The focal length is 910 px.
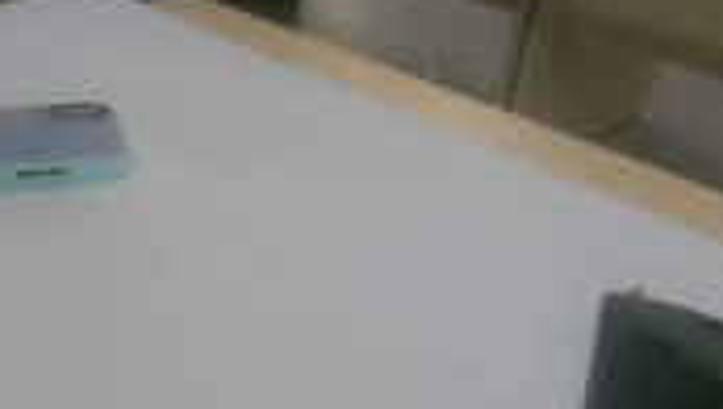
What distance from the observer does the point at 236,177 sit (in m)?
0.447

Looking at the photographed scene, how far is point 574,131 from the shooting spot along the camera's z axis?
2.158 metres

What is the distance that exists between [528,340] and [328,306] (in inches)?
3.00

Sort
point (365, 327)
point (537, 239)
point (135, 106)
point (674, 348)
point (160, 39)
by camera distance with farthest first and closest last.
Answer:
point (160, 39) > point (135, 106) > point (537, 239) > point (365, 327) > point (674, 348)

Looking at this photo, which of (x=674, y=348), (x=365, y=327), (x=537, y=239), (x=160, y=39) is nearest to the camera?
(x=674, y=348)

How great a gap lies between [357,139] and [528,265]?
0.433ft

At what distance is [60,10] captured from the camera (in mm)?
626

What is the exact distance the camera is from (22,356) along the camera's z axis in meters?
0.306

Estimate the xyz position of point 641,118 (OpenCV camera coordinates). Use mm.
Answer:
(652, -198, 2394)

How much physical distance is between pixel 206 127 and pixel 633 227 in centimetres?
21.6

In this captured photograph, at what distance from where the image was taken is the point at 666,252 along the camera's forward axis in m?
0.437

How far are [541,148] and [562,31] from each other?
1.382 metres

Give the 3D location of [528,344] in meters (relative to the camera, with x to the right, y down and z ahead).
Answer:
(0.061, 0.053, 0.359)

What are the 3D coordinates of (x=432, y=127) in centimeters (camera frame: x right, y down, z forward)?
(3.6, -4.2, 52.6)

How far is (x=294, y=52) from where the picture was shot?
65.4 centimetres

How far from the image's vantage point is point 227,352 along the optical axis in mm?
327

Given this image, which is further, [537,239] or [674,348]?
[537,239]

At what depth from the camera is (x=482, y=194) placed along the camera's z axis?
46.6 centimetres

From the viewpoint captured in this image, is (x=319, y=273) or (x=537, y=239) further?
(x=537, y=239)

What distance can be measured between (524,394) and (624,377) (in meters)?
0.243

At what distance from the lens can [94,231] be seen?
0.386 metres

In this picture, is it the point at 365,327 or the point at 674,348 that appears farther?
the point at 365,327

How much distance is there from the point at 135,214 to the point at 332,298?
10.1cm
